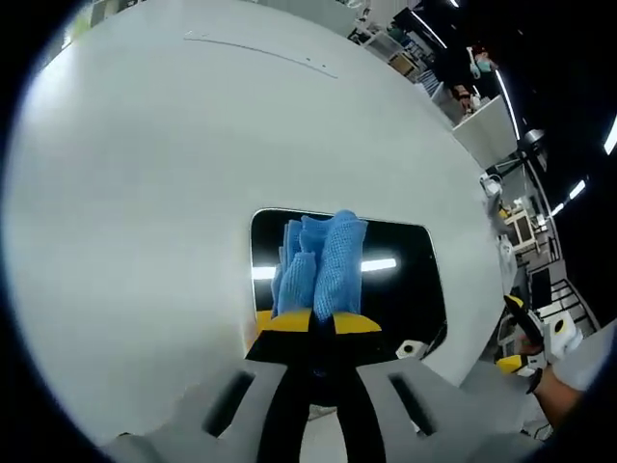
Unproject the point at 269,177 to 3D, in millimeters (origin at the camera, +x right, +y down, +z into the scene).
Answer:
(-41, -43, 167)

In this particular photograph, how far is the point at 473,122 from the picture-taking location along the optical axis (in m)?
0.73

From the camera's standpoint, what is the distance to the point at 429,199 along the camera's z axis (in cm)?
31.0

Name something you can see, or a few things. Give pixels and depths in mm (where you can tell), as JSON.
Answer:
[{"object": "rectangular mirror", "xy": [405, 280]}, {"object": "blue cleaning cloth", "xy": [318, 265], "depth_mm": 127}]

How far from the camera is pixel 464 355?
226 millimetres

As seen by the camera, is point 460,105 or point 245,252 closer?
point 245,252

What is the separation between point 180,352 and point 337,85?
16.90 inches

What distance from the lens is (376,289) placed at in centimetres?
17.6

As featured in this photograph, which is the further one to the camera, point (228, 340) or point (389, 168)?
point (389, 168)

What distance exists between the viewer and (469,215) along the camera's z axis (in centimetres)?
42.9

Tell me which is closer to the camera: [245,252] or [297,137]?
[245,252]

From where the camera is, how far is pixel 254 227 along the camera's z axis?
0.468 feet

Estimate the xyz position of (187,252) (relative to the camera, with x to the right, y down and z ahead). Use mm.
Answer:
(-85, 16, 114)

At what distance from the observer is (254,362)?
6.0 cm

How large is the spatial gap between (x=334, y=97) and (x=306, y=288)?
0.30m

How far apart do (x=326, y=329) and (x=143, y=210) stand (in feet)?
0.47

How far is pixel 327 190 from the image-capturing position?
0.636ft

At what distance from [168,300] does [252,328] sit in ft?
0.19
